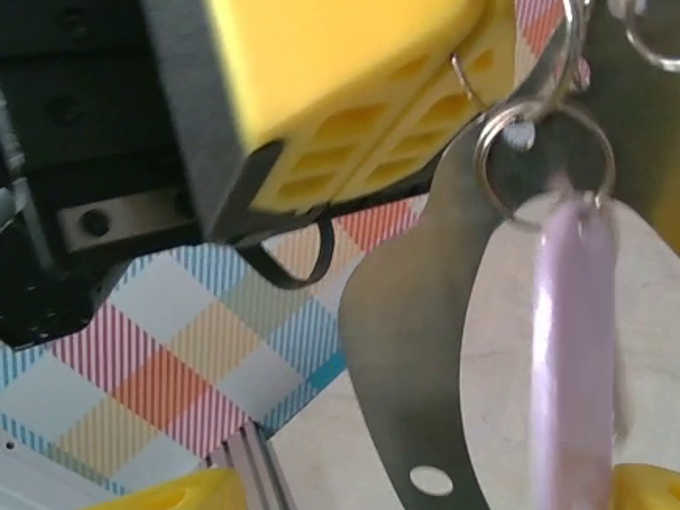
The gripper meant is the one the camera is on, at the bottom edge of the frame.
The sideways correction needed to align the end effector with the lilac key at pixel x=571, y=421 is 2.0 centimeters to the right.
